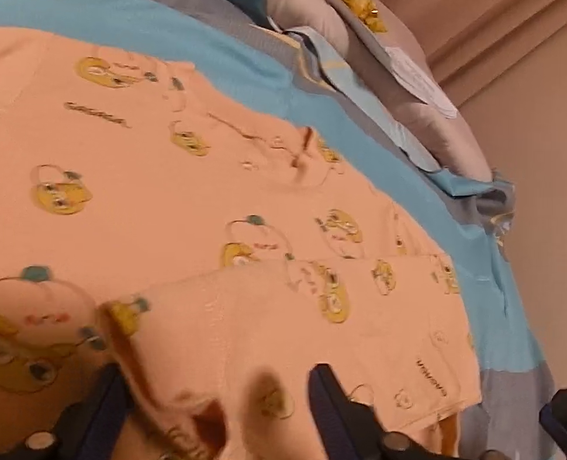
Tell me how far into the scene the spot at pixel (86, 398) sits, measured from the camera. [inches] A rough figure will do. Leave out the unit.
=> 3
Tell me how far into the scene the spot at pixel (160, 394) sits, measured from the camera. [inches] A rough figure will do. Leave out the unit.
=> 4
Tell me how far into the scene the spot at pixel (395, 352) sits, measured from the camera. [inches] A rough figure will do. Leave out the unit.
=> 8
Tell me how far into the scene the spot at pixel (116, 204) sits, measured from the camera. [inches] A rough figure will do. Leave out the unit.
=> 5
